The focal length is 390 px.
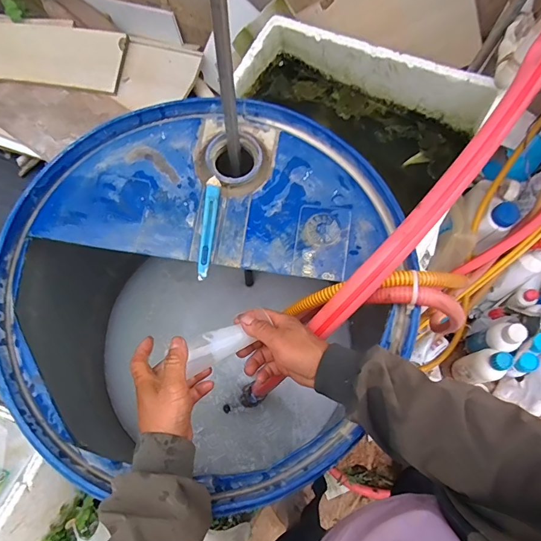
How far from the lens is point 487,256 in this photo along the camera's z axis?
113.9cm

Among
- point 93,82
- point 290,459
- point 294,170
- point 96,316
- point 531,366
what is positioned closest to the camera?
point 290,459

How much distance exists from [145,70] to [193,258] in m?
1.08

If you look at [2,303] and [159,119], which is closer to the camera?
[2,303]

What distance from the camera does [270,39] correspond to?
3.506ft

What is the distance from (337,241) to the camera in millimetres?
553

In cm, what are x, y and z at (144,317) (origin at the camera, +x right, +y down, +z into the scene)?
(-28.2, 11.1, 86.1)

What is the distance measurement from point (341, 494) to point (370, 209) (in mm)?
964

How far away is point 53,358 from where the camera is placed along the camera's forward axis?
62.0cm

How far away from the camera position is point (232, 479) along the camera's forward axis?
41.9 cm

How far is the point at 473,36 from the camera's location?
1.07 m

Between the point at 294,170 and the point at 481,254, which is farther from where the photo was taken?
the point at 481,254

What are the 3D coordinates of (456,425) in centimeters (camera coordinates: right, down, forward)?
(15.9, 13.4, 31.7)

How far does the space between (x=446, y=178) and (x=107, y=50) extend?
4.373 feet

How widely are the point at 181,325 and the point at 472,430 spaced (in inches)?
26.90

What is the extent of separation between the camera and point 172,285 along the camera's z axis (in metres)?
0.90

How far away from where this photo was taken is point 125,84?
55.11 inches

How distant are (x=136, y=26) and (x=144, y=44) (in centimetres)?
17.1

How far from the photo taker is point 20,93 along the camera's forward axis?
1435 mm

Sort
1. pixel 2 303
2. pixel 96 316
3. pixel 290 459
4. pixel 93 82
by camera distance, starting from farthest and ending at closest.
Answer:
pixel 93 82 > pixel 96 316 > pixel 2 303 > pixel 290 459

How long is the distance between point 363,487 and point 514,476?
93.6 cm

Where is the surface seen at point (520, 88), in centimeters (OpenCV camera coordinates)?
(31.1, -21.9, 52.6)

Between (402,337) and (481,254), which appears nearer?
(402,337)
